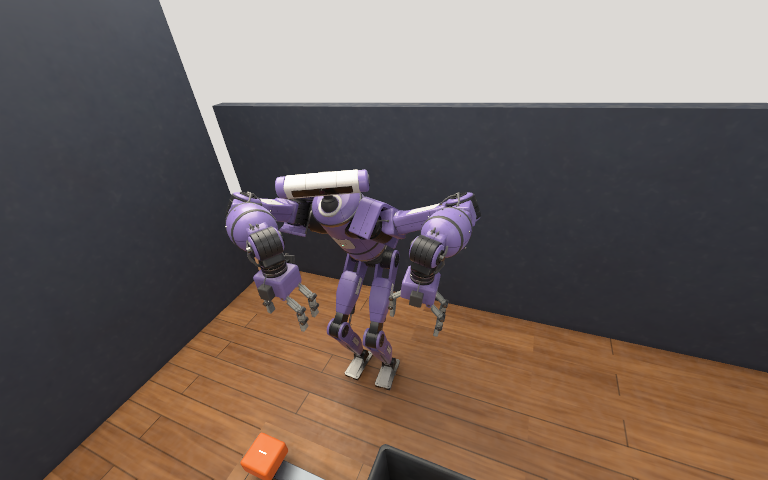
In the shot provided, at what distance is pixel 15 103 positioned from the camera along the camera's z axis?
1.439m

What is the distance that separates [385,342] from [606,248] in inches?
51.41

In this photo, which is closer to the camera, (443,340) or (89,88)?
(89,88)

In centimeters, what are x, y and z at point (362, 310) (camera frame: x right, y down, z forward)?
(-16.1, 52.9, 253.5)

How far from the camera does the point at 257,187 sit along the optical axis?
263.3cm

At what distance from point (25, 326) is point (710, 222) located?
324.7 centimetres

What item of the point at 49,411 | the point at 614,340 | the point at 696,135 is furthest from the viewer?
the point at 614,340

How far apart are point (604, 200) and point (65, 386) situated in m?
2.942

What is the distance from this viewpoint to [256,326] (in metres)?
2.491

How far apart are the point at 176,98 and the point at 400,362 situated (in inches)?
84.44

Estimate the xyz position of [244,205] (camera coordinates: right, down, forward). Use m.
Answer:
(-0.370, -0.091, 0.895)

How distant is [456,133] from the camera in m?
1.818

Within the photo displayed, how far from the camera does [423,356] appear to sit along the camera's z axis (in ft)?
7.061

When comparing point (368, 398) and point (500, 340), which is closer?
point (368, 398)

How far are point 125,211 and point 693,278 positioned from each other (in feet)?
10.134

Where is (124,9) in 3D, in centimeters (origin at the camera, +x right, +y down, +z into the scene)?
(-134.8, -119.7, 175.4)

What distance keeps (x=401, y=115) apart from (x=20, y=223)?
73.50 inches

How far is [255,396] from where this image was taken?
2.018m

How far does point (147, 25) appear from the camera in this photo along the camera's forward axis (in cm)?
186.5

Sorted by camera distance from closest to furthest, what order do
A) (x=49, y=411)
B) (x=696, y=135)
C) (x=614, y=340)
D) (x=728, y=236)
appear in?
1. (x=696, y=135)
2. (x=728, y=236)
3. (x=49, y=411)
4. (x=614, y=340)

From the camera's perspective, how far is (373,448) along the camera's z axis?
1719 millimetres

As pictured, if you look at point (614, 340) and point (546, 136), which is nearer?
point (546, 136)

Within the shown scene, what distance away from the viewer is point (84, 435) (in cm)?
187.7
